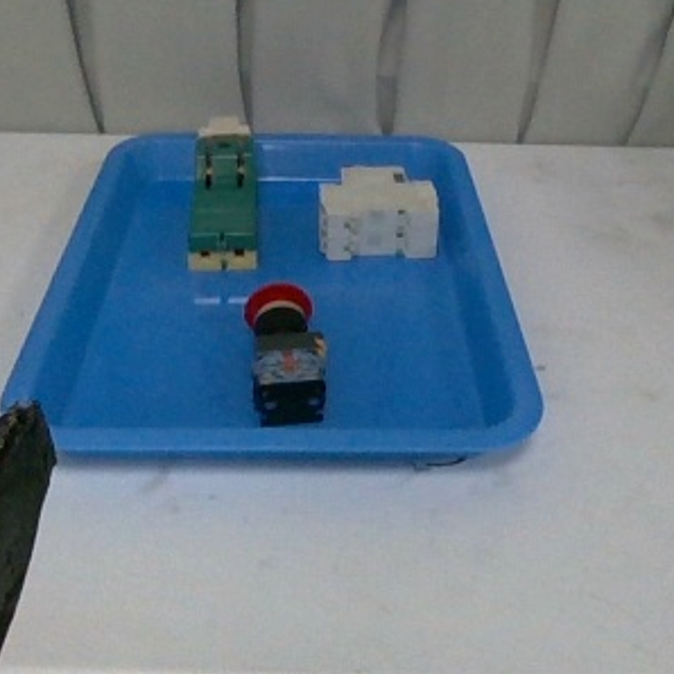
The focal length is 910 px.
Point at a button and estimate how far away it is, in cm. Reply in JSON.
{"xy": [288, 358], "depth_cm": 46.6}
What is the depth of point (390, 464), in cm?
45.5
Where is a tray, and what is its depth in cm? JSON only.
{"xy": [141, 324], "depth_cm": 54.7}
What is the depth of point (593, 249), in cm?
62.4
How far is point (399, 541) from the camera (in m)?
0.41
